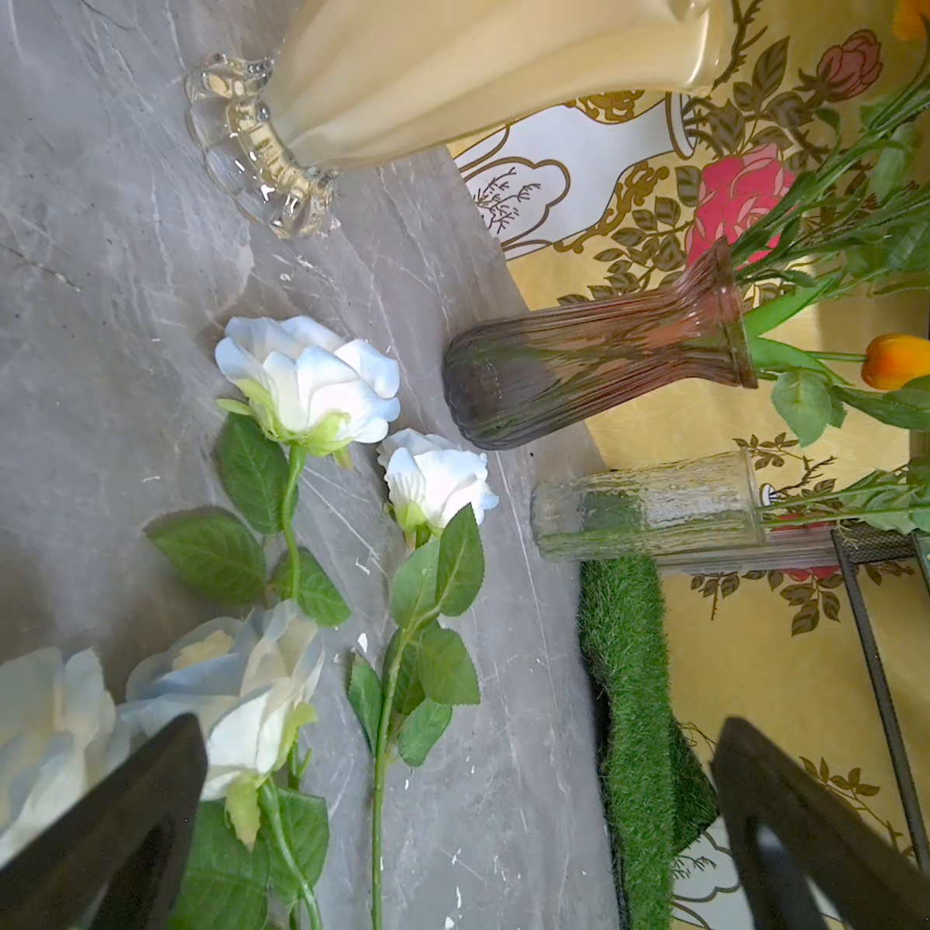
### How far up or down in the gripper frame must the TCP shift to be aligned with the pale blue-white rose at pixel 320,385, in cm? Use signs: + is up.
0.8

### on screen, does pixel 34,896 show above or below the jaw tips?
Below

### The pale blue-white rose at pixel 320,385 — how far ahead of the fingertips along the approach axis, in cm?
15.8

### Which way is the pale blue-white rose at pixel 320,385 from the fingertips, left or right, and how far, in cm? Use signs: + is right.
-5.8

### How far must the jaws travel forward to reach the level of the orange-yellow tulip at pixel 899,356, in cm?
25.7

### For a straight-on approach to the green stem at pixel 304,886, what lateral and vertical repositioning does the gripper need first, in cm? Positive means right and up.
(-5.9, -15.2)

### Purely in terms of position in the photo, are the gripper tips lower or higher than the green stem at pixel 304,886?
Higher

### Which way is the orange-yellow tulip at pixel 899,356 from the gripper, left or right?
right

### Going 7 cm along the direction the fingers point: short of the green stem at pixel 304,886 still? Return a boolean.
False

